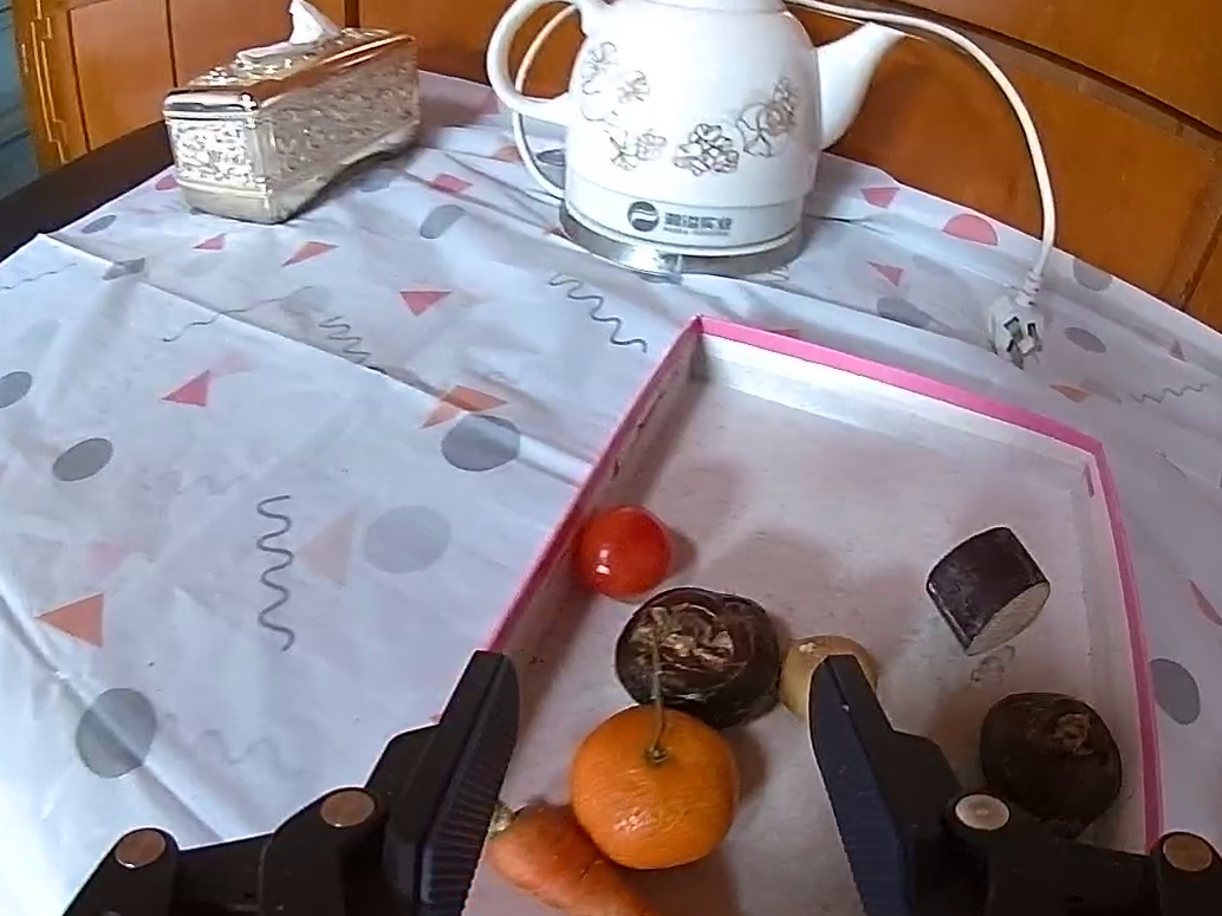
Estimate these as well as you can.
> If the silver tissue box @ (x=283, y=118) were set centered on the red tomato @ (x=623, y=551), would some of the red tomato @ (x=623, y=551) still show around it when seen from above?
no
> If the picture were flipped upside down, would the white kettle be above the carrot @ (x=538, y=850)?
no
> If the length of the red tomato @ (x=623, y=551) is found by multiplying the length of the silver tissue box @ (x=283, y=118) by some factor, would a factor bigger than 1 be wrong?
yes
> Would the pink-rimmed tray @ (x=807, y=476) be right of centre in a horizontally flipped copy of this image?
no
